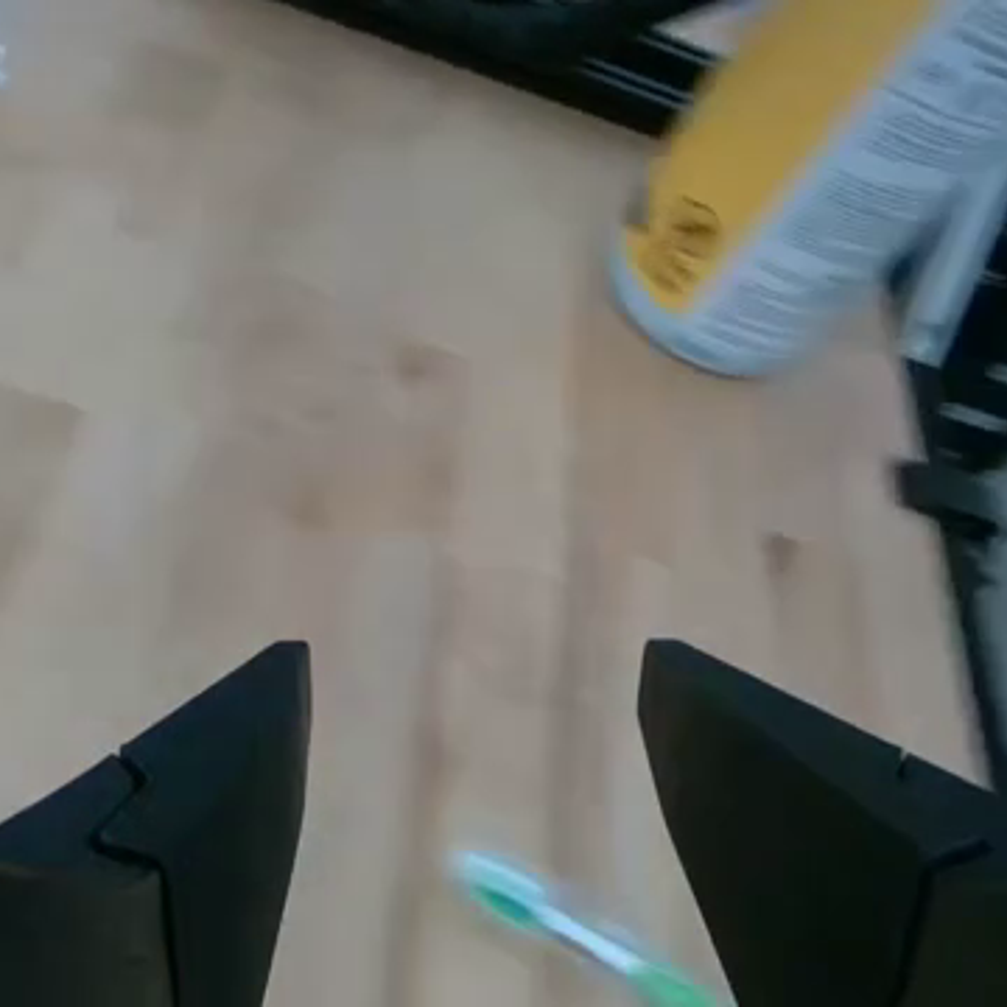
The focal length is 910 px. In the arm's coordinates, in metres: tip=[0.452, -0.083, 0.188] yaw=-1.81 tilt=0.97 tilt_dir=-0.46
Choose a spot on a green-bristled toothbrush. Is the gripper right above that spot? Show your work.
Green-bristled toothbrush: at (502, 885)
Where the gripper would land: (234, 925)
Error right in the image ≈ 0.082 m
Error up in the image ≈ 0.014 m
Image right, in the arm's axes = (cos(yaw), sin(yaw)) = (cos(-1.81), sin(-1.81)) = (-0.237, -0.972)
Image up, in the arm's axes = (-sin(yaw), cos(yaw)) = (0.972, -0.237)
Move = error right × image right + error up × image up = 0.082 × (-0.237, -0.972) + 0.014 × (0.972, -0.237) = (-0.006, -0.083) m
New position = tip + move = (0.452, -0.083) + (-0.006, -0.083) = (0.446, -0.166) m
Length of the move = √((-0.006)² + (-0.083)²) = 0.083 m
Lined up (within 0.02 m)? 0.083 ≥ 0.02, so no
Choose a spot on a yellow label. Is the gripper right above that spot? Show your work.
Yellow label: at (781, 96)
Where the gripper would land: (234, 925)
Error right in the image ≈ 0.156 m
Error up in the image ≈ 0.264 m
Image right, in the arm's axes = (cos(yaw), sin(yaw)) = (cos(-1.81), sin(-1.81)) = (-0.237, -0.972)
Image up, in the arm's axes = (-sin(yaw), cos(yaw)) = (0.972, -0.237)
Move = error right × image right + error up × image up = 0.156 × (-0.237, -0.972) + 0.264 × (0.972, -0.237) = (0.220, -0.214) m
New position = tip + move = (0.452, -0.083) + (0.220, -0.214) = (0.672, -0.297) m
Length of the move = √(0.220² + (-0.214)²) = 0.307 m
Lined up (within 0.02 m)? 0.307 ≥ 0.02, so no
